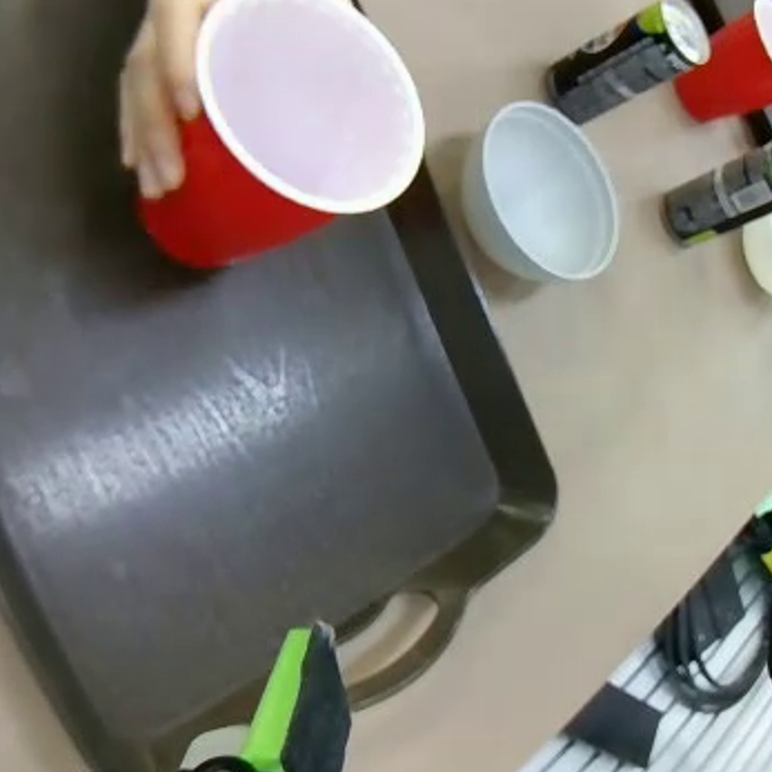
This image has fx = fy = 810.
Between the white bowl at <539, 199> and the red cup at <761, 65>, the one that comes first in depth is the white bowl.
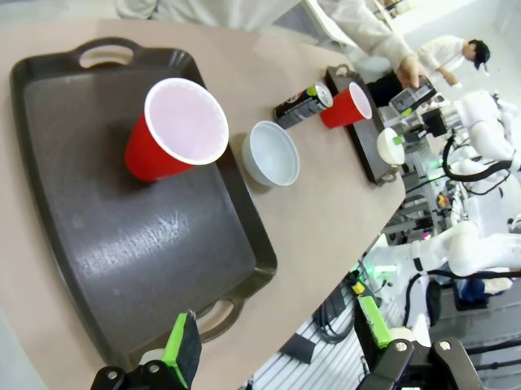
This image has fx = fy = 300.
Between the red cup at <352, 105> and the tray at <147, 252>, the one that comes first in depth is the tray.
